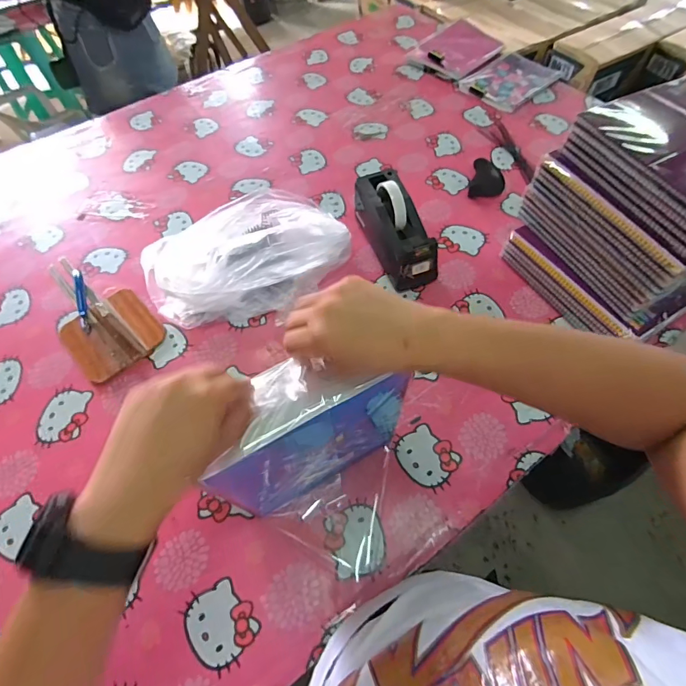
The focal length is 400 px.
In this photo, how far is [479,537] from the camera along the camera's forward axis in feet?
4.020

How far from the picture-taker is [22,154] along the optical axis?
94.0 centimetres

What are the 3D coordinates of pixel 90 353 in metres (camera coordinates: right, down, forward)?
(-0.396, 0.016, 0.634)

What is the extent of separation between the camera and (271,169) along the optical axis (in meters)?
0.872

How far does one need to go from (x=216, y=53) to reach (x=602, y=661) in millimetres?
2622

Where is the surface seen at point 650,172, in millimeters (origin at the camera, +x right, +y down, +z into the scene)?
(368, -205, 483)

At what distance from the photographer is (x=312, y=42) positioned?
115.9 cm

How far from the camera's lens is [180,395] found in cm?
25.5

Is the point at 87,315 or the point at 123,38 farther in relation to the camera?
the point at 123,38

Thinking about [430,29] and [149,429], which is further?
[430,29]

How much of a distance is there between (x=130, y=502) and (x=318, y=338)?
0.152 m

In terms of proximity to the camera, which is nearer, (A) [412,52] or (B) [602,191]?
(B) [602,191]

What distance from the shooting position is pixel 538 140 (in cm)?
87.8

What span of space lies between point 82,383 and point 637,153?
82.8 cm

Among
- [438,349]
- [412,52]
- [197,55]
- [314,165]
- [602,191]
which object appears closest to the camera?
[438,349]

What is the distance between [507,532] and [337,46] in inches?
59.43

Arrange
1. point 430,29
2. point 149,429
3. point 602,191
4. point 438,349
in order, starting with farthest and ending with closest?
point 430,29
point 602,191
point 438,349
point 149,429

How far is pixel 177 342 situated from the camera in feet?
2.169

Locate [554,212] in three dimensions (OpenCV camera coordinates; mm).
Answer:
(323, -200, 618)

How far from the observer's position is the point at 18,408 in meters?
0.612

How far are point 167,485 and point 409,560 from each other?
358mm

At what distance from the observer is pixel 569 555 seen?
120.3 cm

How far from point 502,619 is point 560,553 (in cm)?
121.1
